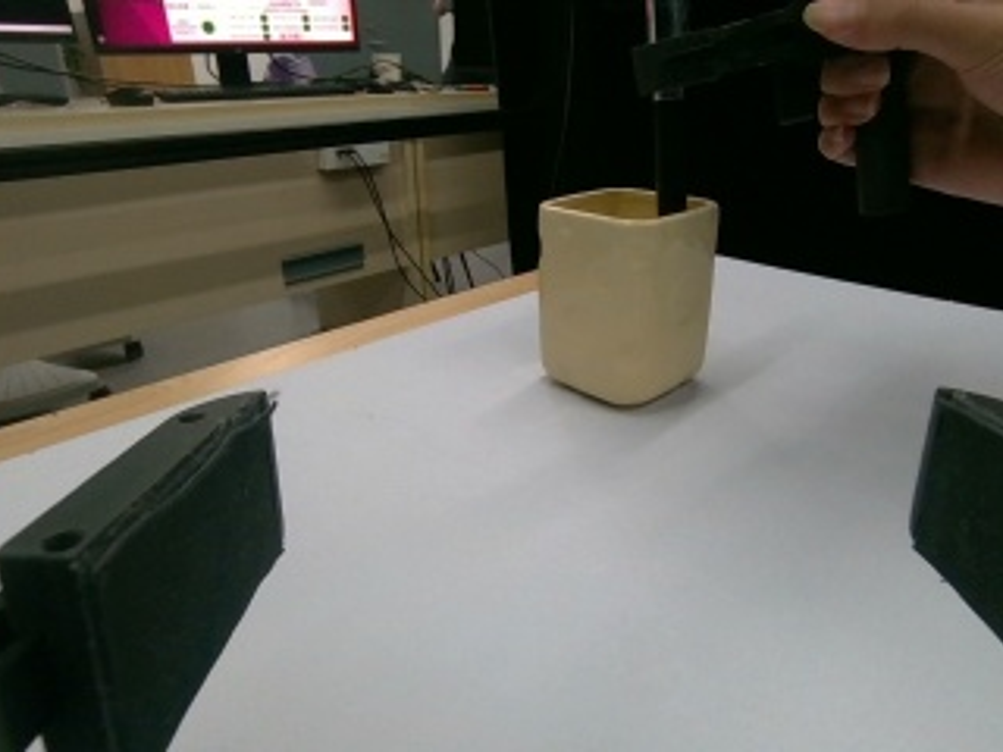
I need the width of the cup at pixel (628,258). 9.7 centimeters
